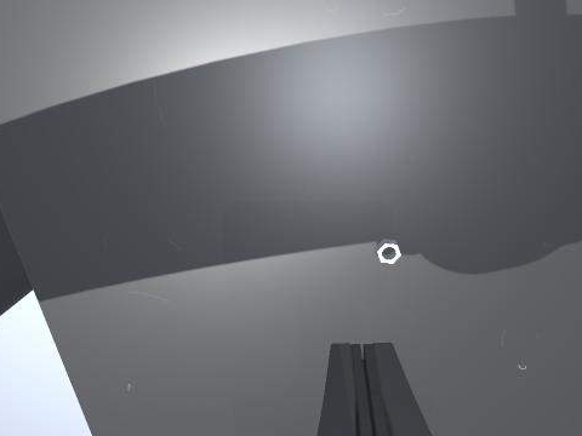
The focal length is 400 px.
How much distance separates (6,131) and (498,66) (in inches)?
7.95

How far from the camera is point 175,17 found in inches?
6.13

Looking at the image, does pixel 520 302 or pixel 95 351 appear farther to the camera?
pixel 95 351

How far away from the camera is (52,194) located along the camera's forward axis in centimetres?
18.7

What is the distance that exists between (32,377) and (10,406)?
151 millimetres

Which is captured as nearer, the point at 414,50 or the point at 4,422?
the point at 414,50

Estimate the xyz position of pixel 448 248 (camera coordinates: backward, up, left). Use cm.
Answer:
(-18.1, -1.4, -7.3)

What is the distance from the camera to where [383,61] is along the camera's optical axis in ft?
0.506

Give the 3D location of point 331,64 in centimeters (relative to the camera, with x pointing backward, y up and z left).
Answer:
(-15.7, 6.0, -1.6)

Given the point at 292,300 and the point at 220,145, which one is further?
the point at 292,300

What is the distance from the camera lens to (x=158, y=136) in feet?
0.568

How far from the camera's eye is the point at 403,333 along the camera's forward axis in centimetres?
20.1

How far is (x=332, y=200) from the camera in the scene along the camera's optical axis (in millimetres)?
177

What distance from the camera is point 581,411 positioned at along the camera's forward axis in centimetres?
21.1

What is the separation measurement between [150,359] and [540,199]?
0.676 ft

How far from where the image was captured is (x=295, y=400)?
222 millimetres
